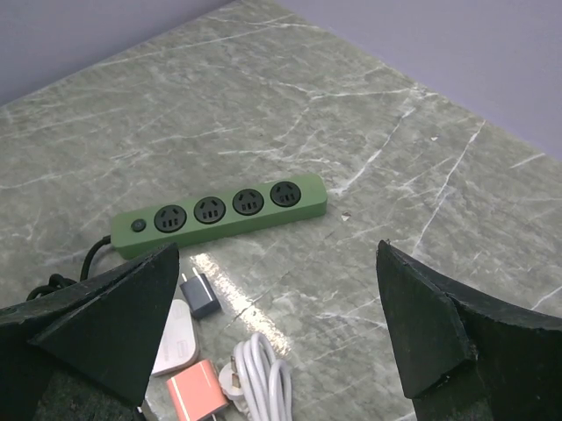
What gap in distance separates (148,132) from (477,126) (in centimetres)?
48.9

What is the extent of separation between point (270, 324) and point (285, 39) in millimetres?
517

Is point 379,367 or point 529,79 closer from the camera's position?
point 379,367

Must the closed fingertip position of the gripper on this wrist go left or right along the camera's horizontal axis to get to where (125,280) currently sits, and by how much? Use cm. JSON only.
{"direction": "left", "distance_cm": 4.3}

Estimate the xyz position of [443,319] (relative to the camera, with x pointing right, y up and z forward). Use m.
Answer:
(0.038, -0.027, 0.083)

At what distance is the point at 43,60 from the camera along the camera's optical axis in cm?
57.8

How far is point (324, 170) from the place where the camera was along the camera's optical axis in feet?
1.531

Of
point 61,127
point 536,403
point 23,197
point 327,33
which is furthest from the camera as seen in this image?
point 327,33

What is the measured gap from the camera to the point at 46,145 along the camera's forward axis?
0.490 metres

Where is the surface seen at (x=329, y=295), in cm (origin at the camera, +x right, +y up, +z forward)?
(4.6, -9.4, 37.2)

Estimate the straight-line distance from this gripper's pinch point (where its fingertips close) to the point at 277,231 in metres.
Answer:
0.266

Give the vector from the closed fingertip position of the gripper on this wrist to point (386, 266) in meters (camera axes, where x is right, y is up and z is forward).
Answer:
(0.043, -0.004, -0.017)

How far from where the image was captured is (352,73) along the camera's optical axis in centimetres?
58.1

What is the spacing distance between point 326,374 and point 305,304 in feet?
0.233

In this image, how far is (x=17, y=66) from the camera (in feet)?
1.828

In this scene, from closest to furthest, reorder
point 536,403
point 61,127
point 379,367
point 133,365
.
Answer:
1. point 536,403
2. point 133,365
3. point 379,367
4. point 61,127

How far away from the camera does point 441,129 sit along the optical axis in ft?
1.674

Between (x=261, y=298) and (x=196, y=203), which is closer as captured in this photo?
(x=261, y=298)

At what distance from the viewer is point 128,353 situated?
10.4 cm

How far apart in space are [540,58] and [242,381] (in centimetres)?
51.0

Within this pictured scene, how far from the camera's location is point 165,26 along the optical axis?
2.269ft

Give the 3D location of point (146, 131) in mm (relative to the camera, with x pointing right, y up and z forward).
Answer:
(-208, 114, 505)

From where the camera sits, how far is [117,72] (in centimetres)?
58.2

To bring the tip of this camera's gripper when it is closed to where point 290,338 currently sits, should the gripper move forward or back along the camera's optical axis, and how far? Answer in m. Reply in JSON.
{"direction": "forward", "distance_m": 0.198}

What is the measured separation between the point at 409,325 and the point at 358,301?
0.895 feet

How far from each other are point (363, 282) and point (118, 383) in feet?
1.026

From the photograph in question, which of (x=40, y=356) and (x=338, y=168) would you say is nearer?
(x=40, y=356)
